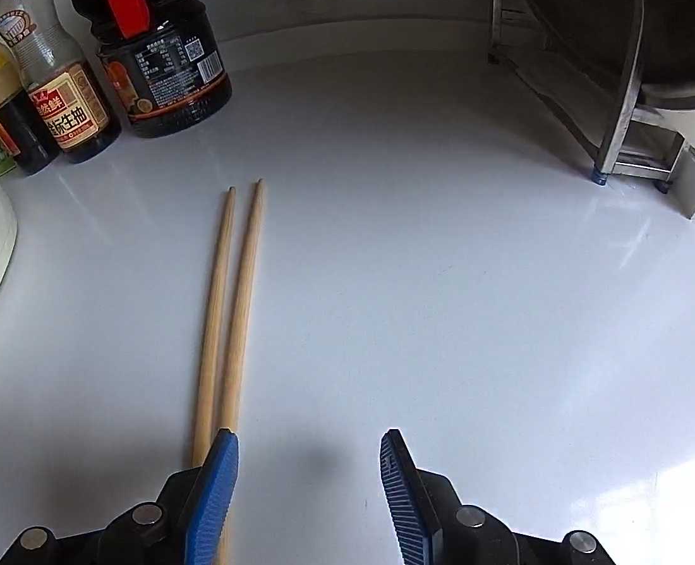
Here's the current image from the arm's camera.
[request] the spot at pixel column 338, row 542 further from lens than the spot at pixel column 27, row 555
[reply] yes
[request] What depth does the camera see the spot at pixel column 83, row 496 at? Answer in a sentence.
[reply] Seen from the camera, the spot at pixel column 83, row 496 lies at a depth of 127 millimeters.
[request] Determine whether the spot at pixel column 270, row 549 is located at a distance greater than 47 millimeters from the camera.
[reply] yes
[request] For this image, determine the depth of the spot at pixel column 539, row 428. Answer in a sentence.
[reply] The spot at pixel column 539, row 428 lies at roughly 137 millimeters from the camera.
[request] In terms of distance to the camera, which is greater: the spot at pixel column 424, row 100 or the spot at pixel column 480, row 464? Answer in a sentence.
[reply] Of the spot at pixel column 424, row 100 and the spot at pixel column 480, row 464, the one farther from the camera is the spot at pixel column 424, row 100.
